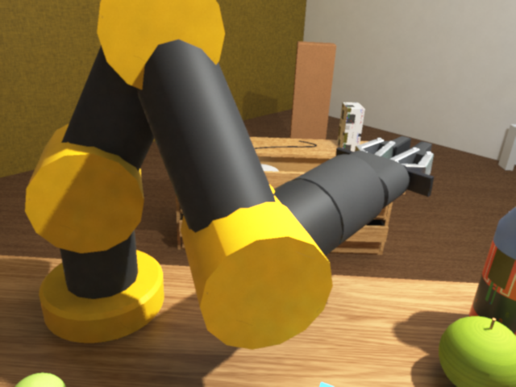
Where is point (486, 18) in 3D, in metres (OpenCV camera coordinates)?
(1.452, -1.114, 2.742)

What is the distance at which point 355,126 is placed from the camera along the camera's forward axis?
1615 millimetres

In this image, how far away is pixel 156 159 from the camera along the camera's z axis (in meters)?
2.673

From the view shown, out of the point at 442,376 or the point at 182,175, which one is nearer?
the point at 182,175

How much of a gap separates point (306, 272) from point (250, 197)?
0.065 m

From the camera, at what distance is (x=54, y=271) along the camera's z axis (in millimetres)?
448

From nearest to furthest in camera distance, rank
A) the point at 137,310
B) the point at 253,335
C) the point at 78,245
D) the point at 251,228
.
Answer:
the point at 251,228
the point at 253,335
the point at 78,245
the point at 137,310

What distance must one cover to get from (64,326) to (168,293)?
114 millimetres

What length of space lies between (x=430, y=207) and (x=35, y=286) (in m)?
2.084

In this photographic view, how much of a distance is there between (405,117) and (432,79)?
0.339 m

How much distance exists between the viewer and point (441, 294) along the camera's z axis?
0.497 m

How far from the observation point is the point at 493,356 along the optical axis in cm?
34.1

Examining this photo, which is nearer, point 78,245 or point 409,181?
point 78,245

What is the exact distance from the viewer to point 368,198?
0.367 m

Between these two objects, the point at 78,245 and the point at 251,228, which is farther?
the point at 78,245

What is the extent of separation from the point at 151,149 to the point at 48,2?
3.273 feet

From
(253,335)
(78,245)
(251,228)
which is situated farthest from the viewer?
(78,245)

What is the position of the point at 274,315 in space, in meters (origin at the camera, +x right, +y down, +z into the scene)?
(0.011, 0.083, 0.293)

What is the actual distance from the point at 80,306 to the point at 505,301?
1.281 feet

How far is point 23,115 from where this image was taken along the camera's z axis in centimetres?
231.2

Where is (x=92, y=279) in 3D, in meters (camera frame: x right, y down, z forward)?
(-0.154, 0.080, 0.402)

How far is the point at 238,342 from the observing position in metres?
0.294

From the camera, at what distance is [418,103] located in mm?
3207
